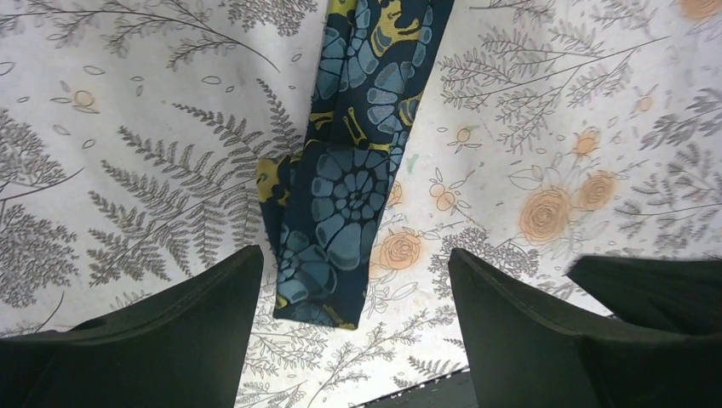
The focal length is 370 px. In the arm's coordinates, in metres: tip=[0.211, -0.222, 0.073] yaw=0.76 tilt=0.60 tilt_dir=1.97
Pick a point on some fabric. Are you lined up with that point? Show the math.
Fabric: at (324, 186)
Going straight down, the gripper lands at: (354, 249)
Gap right in the image ≈ -0.011 m
Gap up in the image ≈ 0.025 m
Image right, in the arm's axes = (cos(yaw), sin(yaw)) = (cos(0.76), sin(0.76)) = (0.725, 0.689)
Image up, in the arm's axes = (-sin(yaw), cos(yaw)) = (-0.689, 0.725)
Move = gap right * image right + gap up * image up = -0.011 * (0.725, 0.689) + 0.025 * (-0.689, 0.725) = (-0.025, 0.011) m
New position = tip + move = (0.211, -0.222) + (-0.025, 0.011) = (0.186, -0.211) m
Length of the move = sqrt((-0.025)^2 + 0.011^2) = 0.027 m
Lined up (within 0.02 m)? 0.027 >= 0.02, so no
